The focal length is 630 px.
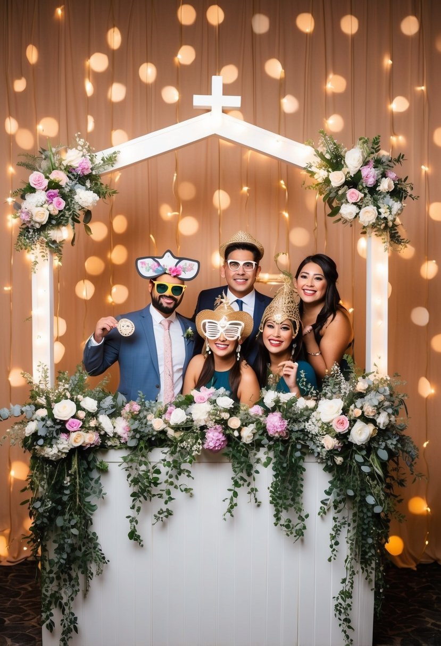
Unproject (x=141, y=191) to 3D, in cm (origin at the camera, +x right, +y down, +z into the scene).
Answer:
(-51, -85, 407)

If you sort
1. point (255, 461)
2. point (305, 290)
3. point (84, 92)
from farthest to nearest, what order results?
point (84, 92) → point (305, 290) → point (255, 461)

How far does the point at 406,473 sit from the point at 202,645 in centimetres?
183

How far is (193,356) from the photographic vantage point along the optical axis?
3.35 metres

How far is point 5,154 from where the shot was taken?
4035 millimetres

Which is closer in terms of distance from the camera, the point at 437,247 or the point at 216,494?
the point at 216,494

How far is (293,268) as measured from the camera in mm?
4109

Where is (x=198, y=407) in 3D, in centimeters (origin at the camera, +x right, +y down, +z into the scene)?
(-10, 38, 279)

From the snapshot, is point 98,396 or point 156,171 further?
point 156,171

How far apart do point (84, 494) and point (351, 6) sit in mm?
3423

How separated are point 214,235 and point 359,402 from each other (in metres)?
1.69

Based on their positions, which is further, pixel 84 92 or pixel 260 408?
pixel 84 92

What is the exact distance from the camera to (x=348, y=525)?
2.85m

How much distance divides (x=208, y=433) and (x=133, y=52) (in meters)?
2.63

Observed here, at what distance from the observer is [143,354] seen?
3371 millimetres

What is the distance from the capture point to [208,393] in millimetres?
2877

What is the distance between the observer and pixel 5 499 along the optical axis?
13.1 feet

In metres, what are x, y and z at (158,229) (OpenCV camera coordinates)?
(-0.40, -0.61, 4.09)

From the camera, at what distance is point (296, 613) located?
9.47 feet

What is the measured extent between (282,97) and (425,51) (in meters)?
0.97

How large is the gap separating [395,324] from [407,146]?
1.15 meters

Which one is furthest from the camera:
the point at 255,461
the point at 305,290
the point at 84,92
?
the point at 84,92

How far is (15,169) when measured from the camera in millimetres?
4043
